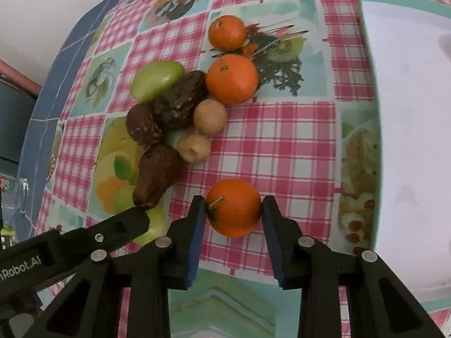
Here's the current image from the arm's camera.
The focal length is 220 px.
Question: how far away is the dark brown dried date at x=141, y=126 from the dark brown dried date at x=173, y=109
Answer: about 3.4cm

